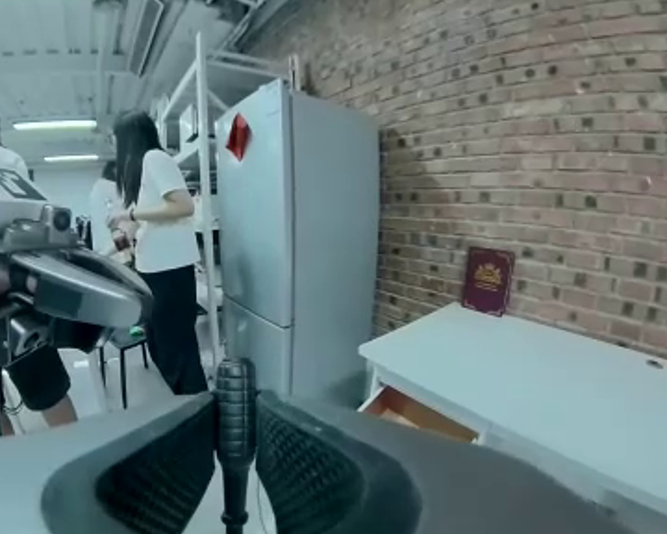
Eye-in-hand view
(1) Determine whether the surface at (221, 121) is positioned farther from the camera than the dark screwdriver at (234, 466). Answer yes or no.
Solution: yes
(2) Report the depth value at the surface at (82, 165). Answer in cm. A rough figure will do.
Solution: 259 centimetres
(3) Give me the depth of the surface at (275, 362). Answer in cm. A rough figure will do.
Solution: 102 centimetres
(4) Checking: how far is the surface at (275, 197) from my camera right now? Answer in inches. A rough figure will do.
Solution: 35 inches
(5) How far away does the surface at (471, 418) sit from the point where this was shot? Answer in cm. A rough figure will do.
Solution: 55 centimetres
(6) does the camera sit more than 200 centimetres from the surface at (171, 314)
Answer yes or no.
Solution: no
